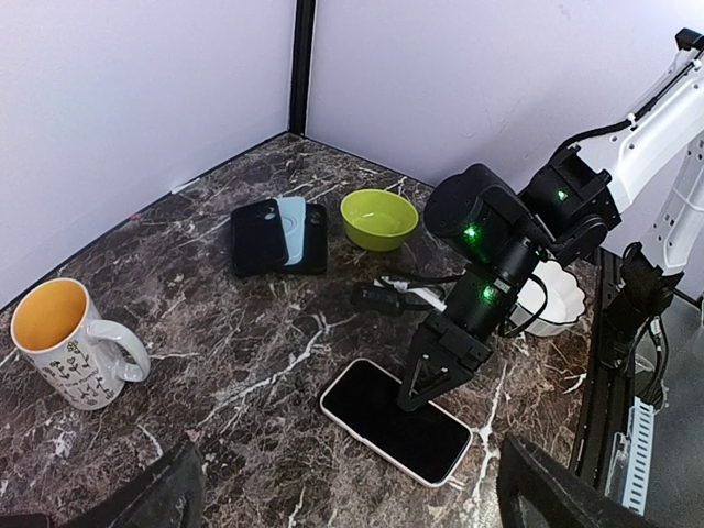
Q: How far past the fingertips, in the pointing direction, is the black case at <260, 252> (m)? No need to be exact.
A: 0.39
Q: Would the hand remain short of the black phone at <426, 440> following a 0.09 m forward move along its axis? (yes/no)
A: Yes.
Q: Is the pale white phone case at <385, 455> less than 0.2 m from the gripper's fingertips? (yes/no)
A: No.
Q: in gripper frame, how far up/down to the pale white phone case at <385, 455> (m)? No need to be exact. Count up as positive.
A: -0.21
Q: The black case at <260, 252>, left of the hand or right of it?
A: left
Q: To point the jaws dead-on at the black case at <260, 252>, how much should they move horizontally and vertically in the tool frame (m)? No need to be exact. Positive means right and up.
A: -0.11, -0.10
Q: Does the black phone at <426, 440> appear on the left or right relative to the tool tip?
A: right
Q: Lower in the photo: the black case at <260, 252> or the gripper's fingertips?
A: The gripper's fingertips.
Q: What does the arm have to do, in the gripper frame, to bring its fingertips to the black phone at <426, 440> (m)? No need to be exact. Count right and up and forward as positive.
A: 0.08, -0.21, 0.18
